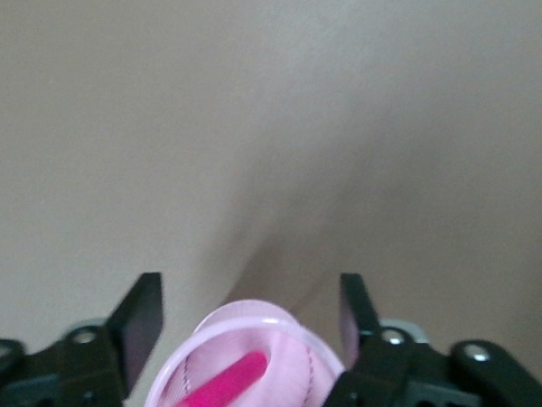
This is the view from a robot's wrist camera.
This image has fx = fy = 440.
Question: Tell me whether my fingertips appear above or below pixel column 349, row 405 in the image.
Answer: Above.

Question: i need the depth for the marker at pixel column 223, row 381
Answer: 20.1cm.

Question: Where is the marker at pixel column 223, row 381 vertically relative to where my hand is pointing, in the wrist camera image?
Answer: 5.1cm down.

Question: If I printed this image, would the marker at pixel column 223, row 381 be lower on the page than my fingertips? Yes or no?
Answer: Yes.

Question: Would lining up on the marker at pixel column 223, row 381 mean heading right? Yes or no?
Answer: No.

